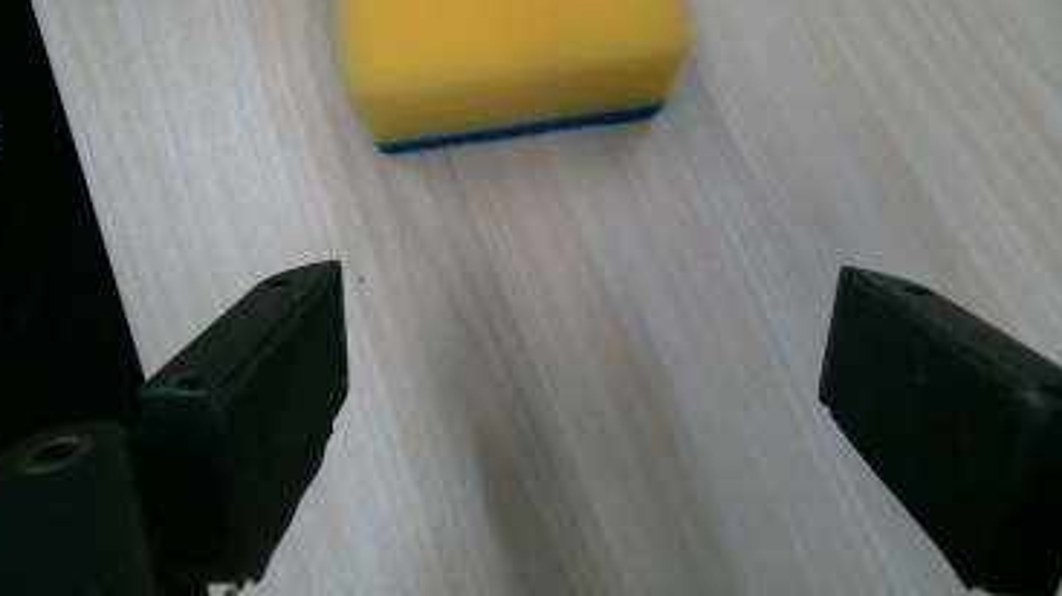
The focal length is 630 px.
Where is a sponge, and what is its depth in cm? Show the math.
Pixel: (499, 10)
Endpoints: (336, 29), (682, 2)
Size in pixels = √((682 − 336)² + (29 − 2)²) = 347 px
Actual size ≈ 7.0 cm
Distance = focal length × actual size / size in pixels = 630 × 7.0 / 347 = 12.7 cm
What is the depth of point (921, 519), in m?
0.076
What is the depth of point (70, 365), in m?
0.230
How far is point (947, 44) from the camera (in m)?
0.159
